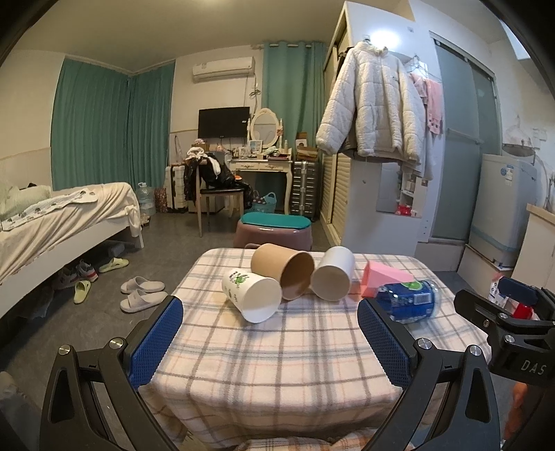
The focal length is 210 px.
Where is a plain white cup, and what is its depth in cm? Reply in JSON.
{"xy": [333, 278], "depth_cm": 33.8}
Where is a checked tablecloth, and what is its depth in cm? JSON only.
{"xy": [278, 350], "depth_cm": 25.2}
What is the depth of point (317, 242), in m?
1.955
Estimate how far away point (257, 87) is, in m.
2.360
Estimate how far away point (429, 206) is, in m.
1.229
